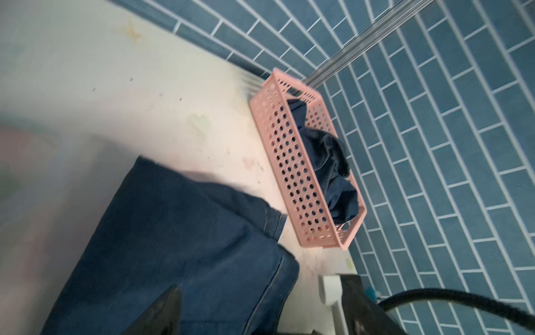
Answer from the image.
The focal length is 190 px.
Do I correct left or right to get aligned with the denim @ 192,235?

Easy: left.

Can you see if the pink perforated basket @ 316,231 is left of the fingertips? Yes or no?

no

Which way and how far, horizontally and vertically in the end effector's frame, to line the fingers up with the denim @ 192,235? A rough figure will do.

In gripper coordinates, pointing the fingers straight at the denim @ 192,235 calls for a shift of 0.07m to the left and 0.04m down.

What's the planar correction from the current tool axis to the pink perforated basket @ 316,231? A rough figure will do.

It's 0.11m to the right and 0.15m down in the gripper's frame.

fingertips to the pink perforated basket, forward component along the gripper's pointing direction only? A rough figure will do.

Around 0.21m to go.

